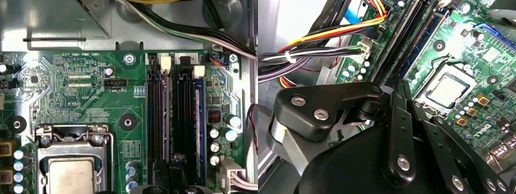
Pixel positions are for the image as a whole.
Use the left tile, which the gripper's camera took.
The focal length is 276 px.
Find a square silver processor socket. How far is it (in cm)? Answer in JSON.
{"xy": [71, 179], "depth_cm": 18.1}
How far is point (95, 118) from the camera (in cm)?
18.8
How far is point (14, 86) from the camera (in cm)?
18.6
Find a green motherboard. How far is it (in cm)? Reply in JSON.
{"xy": [89, 89], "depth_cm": 18.9}
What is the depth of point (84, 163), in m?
0.181
